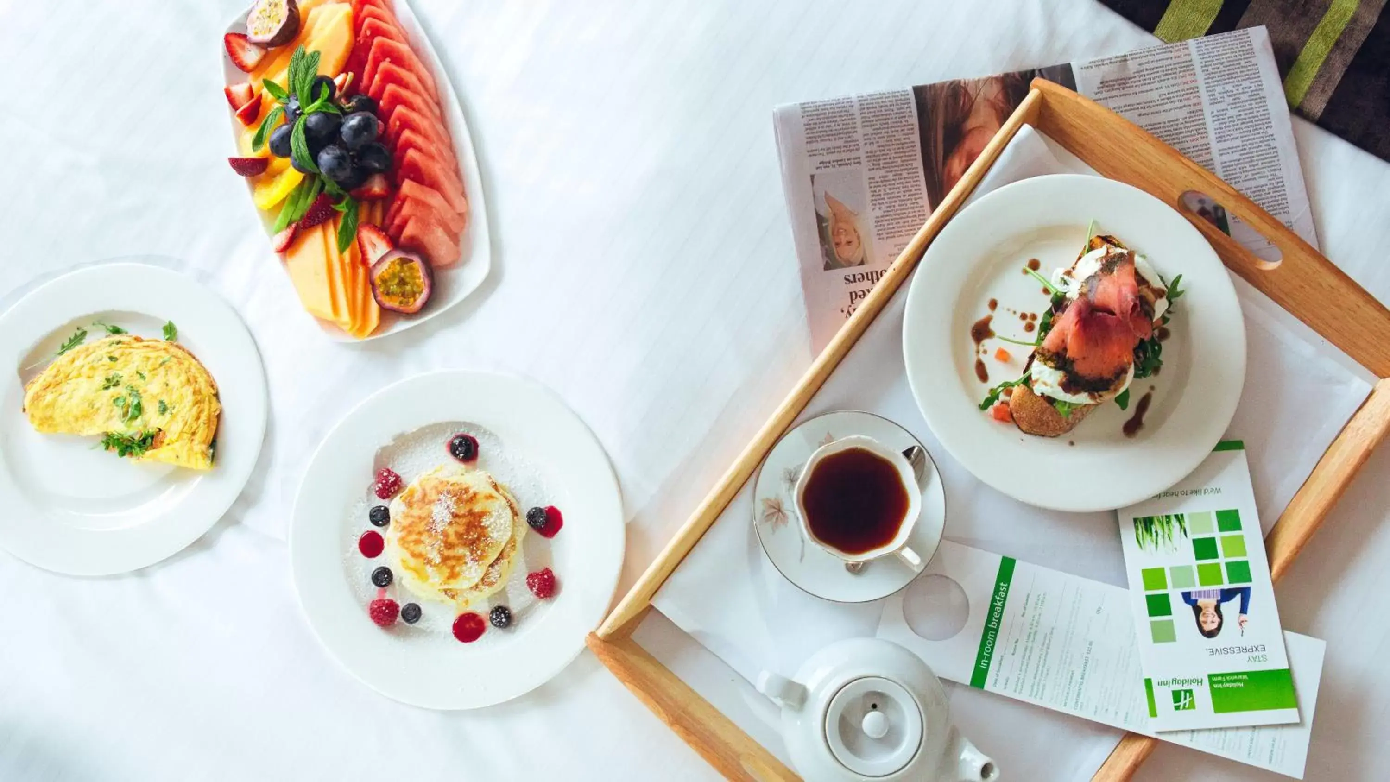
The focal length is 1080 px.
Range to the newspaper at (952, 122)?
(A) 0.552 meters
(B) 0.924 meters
B
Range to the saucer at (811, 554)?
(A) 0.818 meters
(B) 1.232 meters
A
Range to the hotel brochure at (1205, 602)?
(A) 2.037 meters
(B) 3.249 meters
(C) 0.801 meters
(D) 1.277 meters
C
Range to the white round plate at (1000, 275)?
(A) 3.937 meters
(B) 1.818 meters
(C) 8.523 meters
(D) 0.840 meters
D
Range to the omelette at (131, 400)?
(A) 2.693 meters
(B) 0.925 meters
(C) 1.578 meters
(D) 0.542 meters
B
